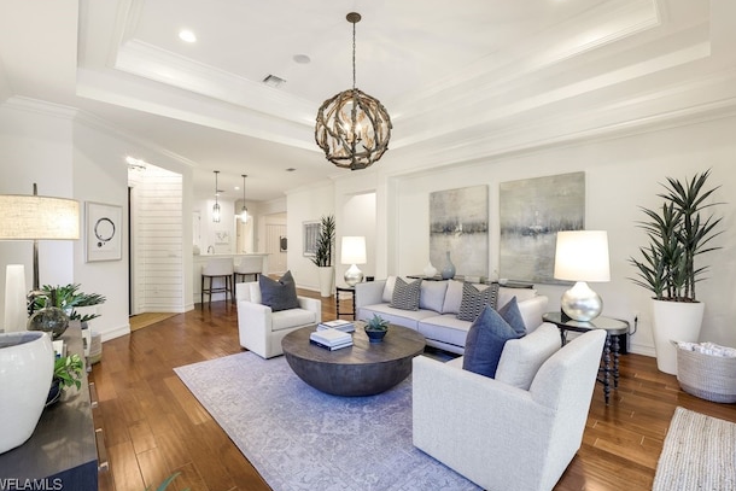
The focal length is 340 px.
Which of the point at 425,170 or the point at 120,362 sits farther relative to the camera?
the point at 425,170

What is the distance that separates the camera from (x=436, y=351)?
12.9ft

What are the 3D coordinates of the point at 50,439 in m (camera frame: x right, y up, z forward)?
(-0.98, -0.60, 1.04)

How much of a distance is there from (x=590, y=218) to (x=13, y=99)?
21.5ft

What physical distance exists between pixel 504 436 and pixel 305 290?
25.1ft

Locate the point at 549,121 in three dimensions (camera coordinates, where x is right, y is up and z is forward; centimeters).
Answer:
(222, 152, 414)

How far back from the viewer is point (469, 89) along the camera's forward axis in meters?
4.09

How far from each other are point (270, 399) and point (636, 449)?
2573mm

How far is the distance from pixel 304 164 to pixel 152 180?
274 cm

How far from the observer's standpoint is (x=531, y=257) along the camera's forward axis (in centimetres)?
456

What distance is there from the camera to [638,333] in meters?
3.88

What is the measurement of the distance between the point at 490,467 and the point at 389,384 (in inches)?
42.7

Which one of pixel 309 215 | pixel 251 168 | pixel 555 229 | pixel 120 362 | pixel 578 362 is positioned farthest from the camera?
pixel 309 215

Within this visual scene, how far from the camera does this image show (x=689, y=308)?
3128 millimetres

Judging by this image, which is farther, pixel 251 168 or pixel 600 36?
pixel 251 168

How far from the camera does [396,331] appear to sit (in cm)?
336

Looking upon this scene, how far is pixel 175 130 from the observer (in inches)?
177

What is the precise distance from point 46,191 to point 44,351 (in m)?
3.87

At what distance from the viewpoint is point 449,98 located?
432cm

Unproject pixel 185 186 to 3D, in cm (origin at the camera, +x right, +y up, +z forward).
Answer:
(-336, 109, 618)

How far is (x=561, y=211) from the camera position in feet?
14.1

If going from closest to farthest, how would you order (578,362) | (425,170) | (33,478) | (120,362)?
(33,478) → (578,362) → (120,362) → (425,170)

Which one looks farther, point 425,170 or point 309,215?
point 309,215
